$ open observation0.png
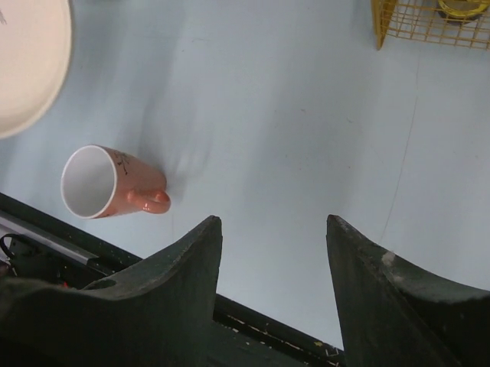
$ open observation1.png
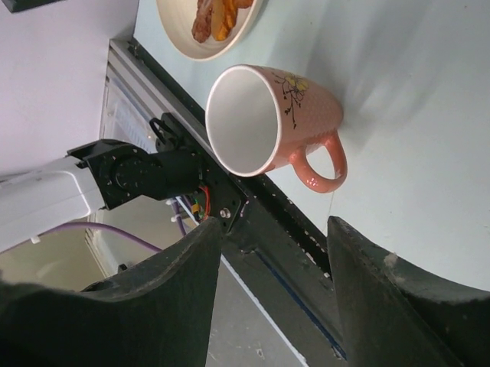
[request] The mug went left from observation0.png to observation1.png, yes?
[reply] no
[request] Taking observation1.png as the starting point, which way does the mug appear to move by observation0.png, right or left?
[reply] left
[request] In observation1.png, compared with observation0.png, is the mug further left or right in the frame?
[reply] right
